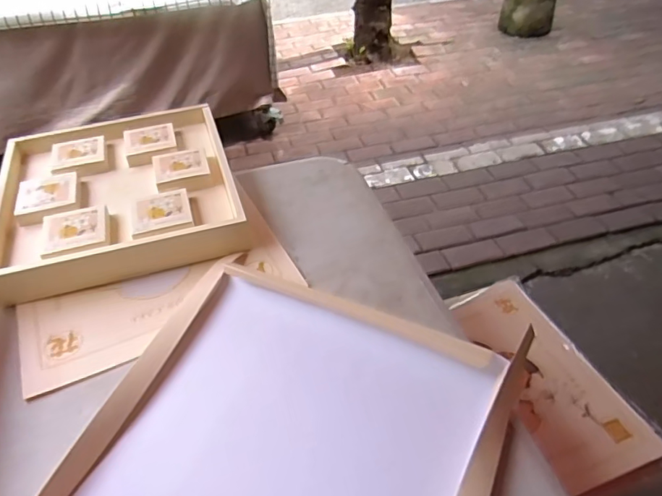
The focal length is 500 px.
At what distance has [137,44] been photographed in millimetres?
2108

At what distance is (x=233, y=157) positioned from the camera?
2409 mm

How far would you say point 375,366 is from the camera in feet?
1.866

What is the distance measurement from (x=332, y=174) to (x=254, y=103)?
1.634m

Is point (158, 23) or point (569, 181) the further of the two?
point (569, 181)

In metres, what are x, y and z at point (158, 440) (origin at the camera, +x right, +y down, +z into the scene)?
(-0.178, 0.199, 0.508)

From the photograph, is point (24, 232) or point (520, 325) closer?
point (24, 232)

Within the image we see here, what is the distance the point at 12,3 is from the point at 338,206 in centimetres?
192.3

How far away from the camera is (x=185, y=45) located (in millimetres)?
2114

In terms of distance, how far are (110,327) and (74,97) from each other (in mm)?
2009

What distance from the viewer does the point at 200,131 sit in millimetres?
912

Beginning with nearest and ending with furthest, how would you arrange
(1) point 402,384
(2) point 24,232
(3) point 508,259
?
(1) point 402,384, (2) point 24,232, (3) point 508,259

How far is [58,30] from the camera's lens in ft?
6.528

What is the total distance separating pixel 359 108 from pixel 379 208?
2.031 metres

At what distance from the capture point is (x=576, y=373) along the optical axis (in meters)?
0.827

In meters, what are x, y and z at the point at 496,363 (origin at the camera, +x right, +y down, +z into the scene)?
(0.184, 0.128, 0.560)

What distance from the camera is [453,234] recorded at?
191.0 cm

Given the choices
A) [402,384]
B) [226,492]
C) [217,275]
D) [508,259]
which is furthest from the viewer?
[508,259]

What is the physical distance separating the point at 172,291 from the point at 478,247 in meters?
1.385

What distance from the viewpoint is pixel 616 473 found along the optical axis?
72.7 centimetres

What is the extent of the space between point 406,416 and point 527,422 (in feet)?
1.039

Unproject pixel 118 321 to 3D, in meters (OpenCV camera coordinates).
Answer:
(-0.279, 0.096, 0.643)

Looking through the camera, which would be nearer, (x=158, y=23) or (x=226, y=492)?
(x=226, y=492)
